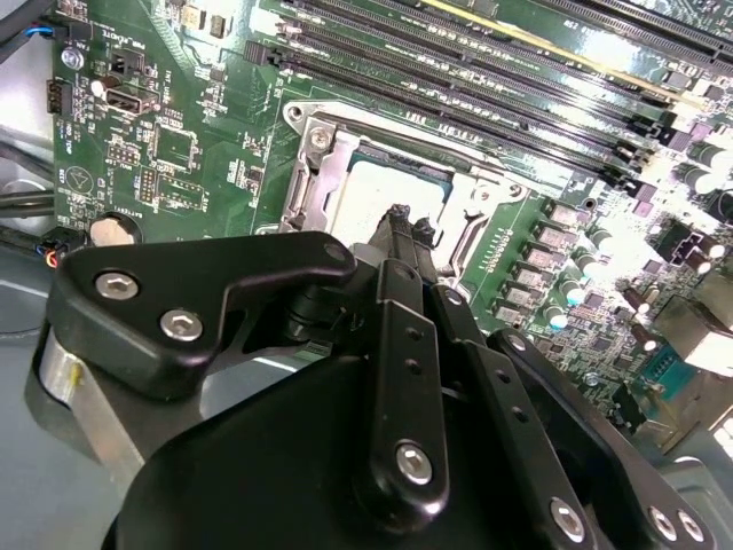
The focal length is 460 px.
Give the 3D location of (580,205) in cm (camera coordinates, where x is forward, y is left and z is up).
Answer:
(18.8, -9.0, 2.8)

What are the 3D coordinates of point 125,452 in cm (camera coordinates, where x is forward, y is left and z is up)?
(6.4, 3.4, -2.6)

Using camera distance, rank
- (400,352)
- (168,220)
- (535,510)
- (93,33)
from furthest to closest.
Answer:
1. (168,220)
2. (93,33)
3. (400,352)
4. (535,510)

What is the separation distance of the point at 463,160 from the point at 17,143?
203 mm

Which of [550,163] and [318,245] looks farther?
[550,163]

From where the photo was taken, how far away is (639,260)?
0.650ft

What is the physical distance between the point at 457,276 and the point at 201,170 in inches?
4.73

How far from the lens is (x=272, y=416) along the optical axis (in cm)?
6.8

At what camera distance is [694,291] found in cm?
20.1

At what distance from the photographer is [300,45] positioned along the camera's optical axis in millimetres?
163

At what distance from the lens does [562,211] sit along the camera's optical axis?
0.183 m

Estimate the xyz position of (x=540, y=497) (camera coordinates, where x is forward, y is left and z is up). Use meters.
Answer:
(0.065, -0.025, -0.033)

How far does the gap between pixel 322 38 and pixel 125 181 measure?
0.347ft

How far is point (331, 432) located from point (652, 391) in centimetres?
21.9

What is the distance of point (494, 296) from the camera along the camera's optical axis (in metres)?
0.212

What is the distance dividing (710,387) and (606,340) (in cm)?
4.5

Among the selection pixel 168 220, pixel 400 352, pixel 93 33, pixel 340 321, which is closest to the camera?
pixel 400 352

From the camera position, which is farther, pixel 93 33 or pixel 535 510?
pixel 93 33

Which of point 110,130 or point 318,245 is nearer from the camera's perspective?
point 318,245

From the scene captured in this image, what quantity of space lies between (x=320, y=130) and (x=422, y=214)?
5.3cm

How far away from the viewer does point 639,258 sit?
19.8 centimetres

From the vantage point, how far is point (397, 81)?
0.168m

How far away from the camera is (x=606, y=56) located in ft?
0.524
